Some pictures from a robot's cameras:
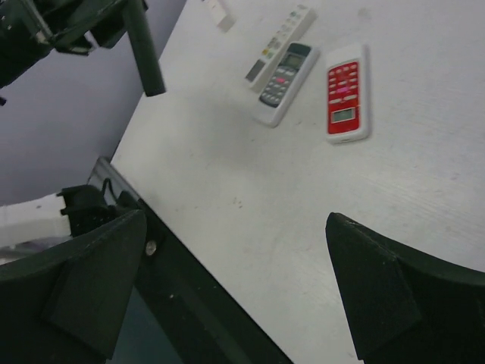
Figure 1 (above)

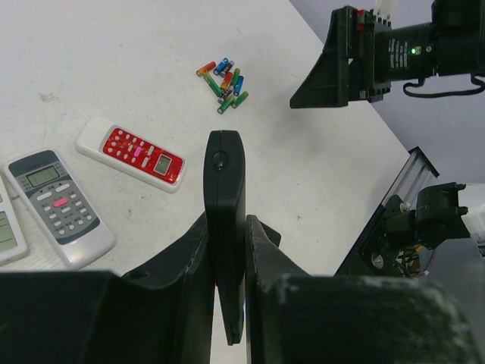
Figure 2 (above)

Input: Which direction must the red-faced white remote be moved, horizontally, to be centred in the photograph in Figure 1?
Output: left
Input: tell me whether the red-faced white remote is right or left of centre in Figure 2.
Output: left
